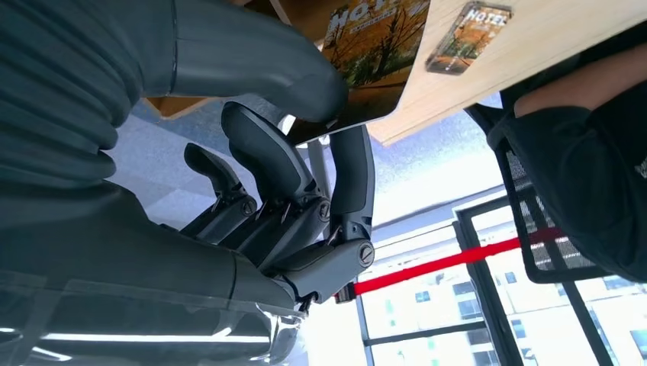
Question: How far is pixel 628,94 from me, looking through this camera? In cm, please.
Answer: ~38.2 cm

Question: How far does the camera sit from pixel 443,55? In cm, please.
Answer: ~31.0 cm

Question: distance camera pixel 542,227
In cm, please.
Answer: ~54.6 cm

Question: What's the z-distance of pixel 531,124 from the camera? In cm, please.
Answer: ~43.5 cm

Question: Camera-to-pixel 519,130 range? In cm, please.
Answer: ~45.0 cm

